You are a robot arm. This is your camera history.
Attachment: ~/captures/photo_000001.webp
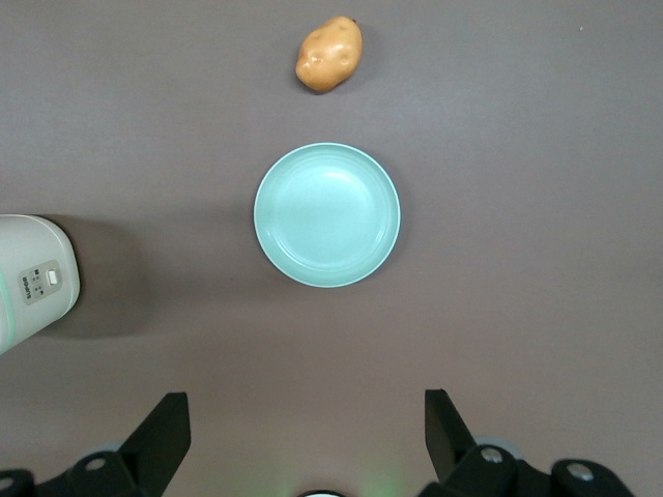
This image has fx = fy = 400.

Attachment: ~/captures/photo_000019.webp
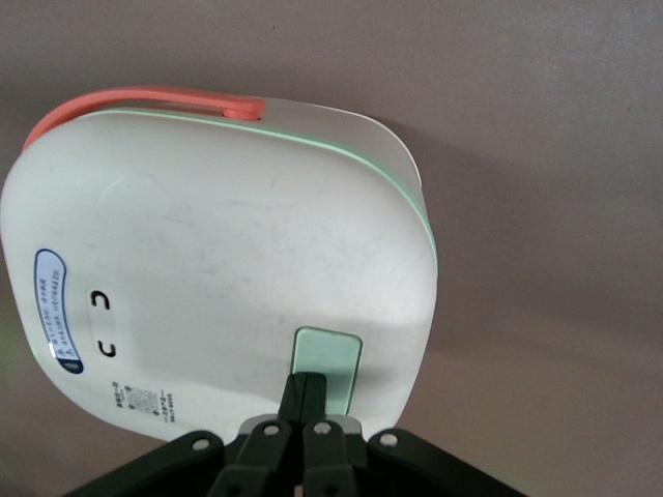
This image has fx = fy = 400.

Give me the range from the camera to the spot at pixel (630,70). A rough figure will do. 25 centimeters
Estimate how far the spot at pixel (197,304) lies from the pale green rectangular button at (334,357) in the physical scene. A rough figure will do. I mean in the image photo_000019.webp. 6 centimeters
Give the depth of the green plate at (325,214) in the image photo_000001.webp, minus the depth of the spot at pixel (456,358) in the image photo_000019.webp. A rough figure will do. 20 centimeters
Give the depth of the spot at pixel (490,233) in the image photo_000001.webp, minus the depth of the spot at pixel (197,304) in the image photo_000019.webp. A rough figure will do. 41 centimeters
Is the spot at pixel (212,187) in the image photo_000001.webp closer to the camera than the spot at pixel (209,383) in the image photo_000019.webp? no
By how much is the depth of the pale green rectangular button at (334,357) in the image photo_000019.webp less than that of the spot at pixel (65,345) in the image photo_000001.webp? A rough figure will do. 46 centimeters
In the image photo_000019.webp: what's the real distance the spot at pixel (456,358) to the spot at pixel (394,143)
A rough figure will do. 21 centimeters
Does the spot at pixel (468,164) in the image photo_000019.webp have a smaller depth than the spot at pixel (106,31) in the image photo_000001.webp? yes
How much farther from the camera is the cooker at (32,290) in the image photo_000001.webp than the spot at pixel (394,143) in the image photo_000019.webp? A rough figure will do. 22 centimeters
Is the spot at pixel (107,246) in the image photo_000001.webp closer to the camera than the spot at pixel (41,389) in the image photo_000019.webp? no
